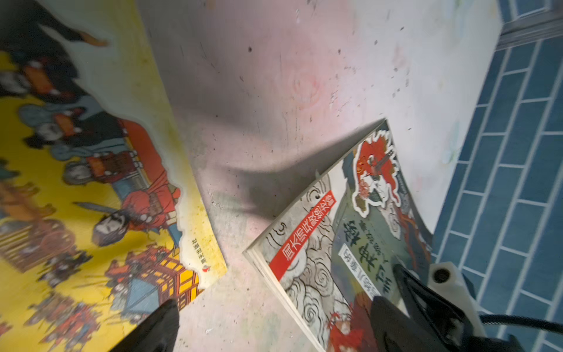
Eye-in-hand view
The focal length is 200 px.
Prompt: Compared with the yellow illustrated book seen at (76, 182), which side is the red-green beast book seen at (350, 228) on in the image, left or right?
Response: right

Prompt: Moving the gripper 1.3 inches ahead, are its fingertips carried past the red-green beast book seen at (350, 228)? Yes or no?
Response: no

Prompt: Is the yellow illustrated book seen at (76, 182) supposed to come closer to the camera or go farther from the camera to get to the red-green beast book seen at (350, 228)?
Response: farther

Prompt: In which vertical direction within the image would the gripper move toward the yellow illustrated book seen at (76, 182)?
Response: up

